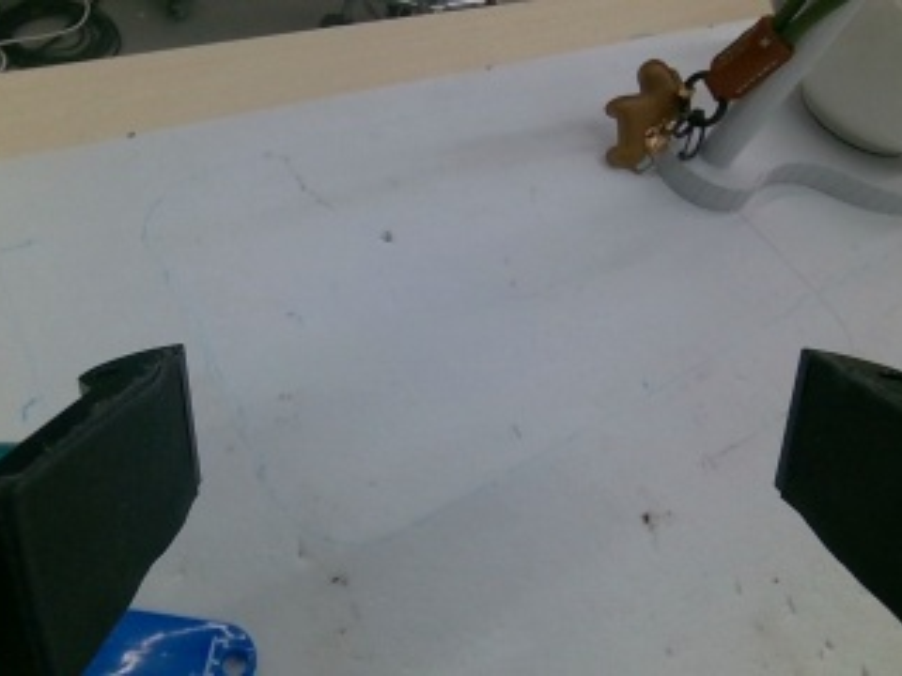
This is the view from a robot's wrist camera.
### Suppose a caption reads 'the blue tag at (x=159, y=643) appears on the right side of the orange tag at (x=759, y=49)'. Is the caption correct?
no

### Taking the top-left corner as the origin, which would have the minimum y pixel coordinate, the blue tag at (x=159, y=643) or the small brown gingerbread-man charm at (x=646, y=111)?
the small brown gingerbread-man charm

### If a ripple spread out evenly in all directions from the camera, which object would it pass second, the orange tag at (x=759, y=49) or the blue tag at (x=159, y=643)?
the orange tag

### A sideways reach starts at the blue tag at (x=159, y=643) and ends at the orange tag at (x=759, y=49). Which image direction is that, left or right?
right

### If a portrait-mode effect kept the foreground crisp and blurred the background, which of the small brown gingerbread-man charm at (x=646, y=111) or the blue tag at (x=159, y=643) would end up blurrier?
the small brown gingerbread-man charm

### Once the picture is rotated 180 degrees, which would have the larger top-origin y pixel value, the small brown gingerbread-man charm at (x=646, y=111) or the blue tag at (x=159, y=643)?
the small brown gingerbread-man charm

